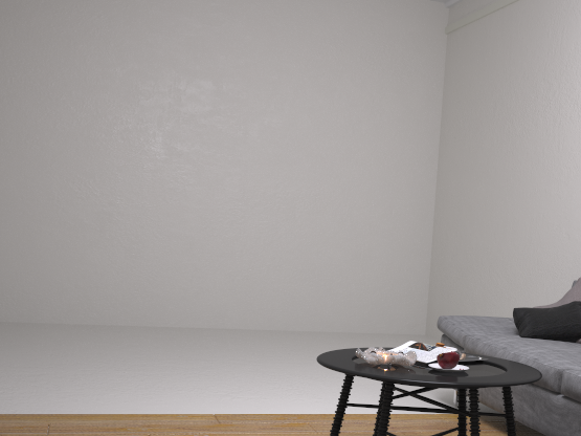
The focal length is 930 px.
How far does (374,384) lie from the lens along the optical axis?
234 inches

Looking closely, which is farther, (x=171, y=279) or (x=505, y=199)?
(x=171, y=279)

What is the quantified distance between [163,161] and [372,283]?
2.20 metres

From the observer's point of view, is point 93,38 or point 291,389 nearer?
point 291,389

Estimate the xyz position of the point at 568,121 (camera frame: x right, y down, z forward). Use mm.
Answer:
(1963, -690, 6389)

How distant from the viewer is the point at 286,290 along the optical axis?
8.59 m

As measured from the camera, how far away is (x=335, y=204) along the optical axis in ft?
28.5

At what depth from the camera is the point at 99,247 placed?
825 cm

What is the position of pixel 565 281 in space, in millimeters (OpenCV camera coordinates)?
(1907, 440, 6263)

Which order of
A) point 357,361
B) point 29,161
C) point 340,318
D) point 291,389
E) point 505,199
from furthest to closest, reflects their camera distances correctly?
point 340,318, point 29,161, point 505,199, point 291,389, point 357,361

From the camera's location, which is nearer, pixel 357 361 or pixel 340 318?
pixel 357 361

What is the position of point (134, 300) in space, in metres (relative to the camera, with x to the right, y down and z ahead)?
(-1.34, 0.72, 8.32)

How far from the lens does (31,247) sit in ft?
26.7

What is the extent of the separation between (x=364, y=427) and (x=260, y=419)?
52cm

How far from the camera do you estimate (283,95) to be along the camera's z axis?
8561mm

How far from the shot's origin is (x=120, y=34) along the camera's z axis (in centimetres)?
826

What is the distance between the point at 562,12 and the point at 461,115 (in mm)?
1918

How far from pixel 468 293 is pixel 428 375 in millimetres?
4522

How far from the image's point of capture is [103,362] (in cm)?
628

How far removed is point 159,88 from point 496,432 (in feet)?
15.9

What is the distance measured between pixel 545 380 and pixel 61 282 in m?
5.13

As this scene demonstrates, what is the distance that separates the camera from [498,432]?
4.60m

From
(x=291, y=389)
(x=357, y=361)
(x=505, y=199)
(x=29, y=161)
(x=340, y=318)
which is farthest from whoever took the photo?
(x=340, y=318)
